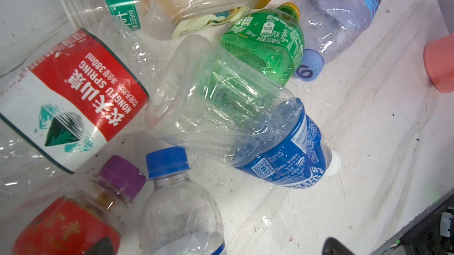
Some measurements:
When passing the green-label bottle at <265, 39> over to the blue cap at <167, 161>, does the object travel leftward in the photo?

yes

Which of the blue cap at <167, 161> or the green-label bottle at <265, 39> has the larger y coordinate if y increases downward in the image?

the blue cap

From the camera's view, the space between the blue cap at <167, 161> and the green-label bottle at <265, 39> lies on which side of the green-label bottle at <265, 39>, left or right?

left

